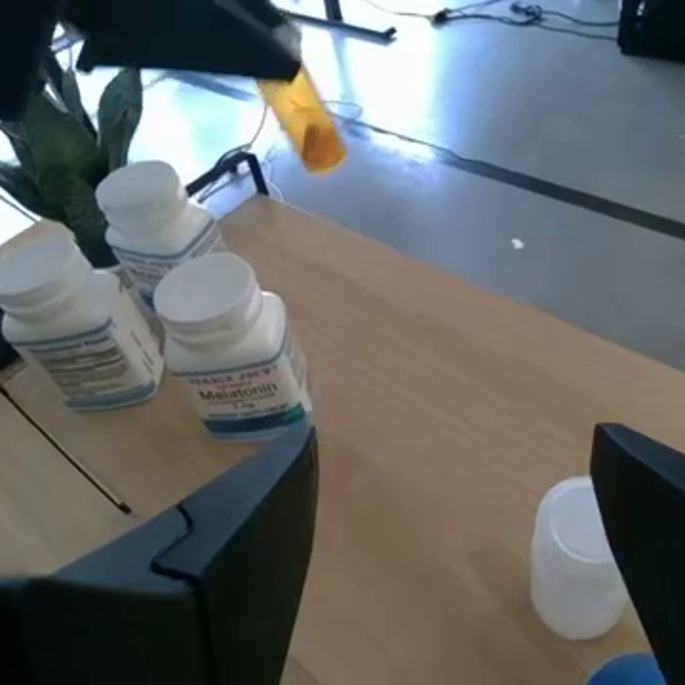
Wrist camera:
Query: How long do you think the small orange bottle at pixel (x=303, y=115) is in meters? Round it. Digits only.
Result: 0.04
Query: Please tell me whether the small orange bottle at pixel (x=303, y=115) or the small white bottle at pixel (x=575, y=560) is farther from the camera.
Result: small orange bottle
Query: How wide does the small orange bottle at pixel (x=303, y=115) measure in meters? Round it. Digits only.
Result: 0.02
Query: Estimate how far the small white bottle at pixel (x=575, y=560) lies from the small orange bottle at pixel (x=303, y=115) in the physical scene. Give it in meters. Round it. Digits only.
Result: 0.21
